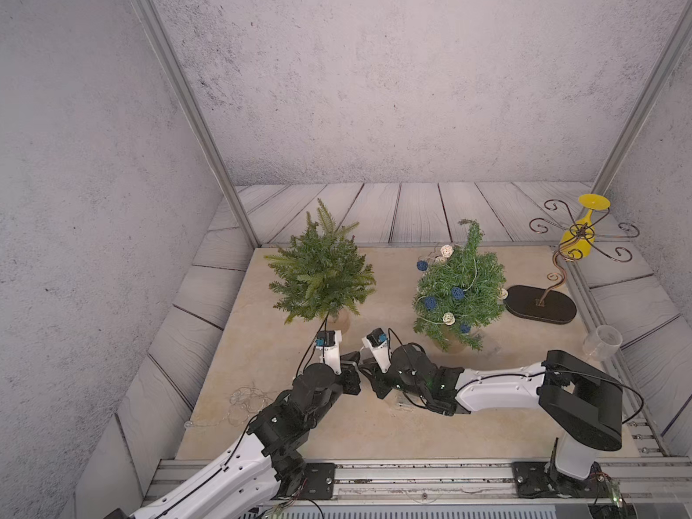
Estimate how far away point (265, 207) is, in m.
1.151
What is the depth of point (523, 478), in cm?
74.3
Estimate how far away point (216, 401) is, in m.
0.867
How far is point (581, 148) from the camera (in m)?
0.992
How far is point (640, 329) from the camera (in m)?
0.929
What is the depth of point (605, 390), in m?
0.481
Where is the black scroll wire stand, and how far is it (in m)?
(581, 237), 0.823 m
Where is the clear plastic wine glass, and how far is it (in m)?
(607, 339), 0.781 m
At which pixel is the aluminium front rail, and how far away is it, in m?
(639, 483), 0.773 m
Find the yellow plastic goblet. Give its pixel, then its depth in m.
(577, 241), 0.839 m
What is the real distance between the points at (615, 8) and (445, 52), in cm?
37.9
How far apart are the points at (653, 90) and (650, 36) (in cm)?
12.6
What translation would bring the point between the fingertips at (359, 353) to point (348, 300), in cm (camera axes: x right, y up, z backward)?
-3.1, 12.4, -2.5
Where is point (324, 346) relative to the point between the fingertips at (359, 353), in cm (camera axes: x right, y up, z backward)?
-5.9, 4.4, 11.8
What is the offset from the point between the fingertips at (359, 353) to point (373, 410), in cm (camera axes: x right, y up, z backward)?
2.9, -16.1, -6.3
